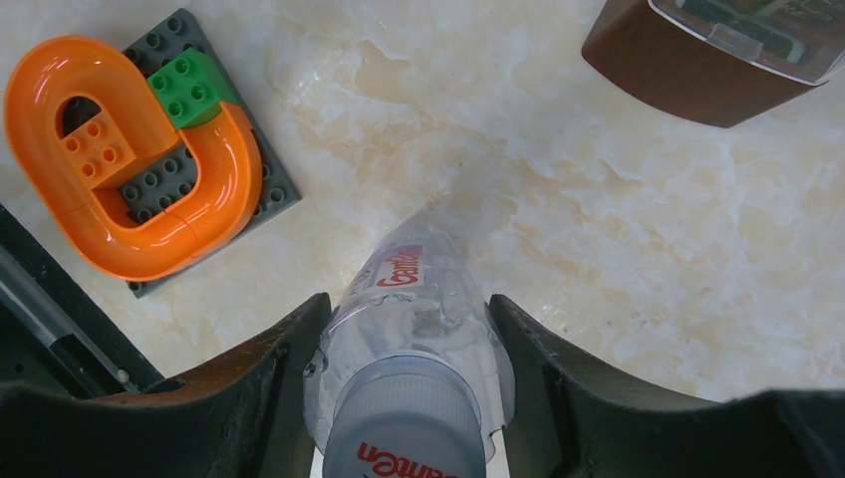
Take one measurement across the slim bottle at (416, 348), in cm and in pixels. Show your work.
Physical span ≈ 4.8 cm
Endpoints: (317, 348), (504, 348)
Span in pixels = 504 − 317 = 187 px
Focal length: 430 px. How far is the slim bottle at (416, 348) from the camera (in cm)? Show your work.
Depth = focal length × physical span ÷ span in pixels = 430 × 4.8 ÷ 187 = 11.0 cm
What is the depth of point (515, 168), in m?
0.248
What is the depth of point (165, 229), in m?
0.247
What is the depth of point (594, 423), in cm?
6.1
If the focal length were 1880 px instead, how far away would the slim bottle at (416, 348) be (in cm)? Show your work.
Depth = focal length × physical span ÷ span in pixels = 1880 × 4.8 ÷ 187 = 48.3 cm
